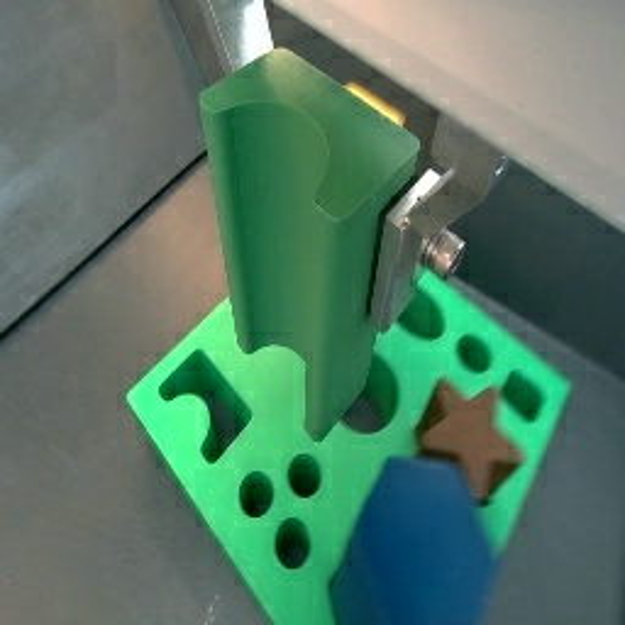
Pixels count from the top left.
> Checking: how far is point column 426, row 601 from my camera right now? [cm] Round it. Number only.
12
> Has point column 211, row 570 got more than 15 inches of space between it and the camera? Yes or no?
no
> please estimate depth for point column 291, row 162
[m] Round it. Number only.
0.13
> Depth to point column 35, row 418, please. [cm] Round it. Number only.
31
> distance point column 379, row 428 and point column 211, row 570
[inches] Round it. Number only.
6
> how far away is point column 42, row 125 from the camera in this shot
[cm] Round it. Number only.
37
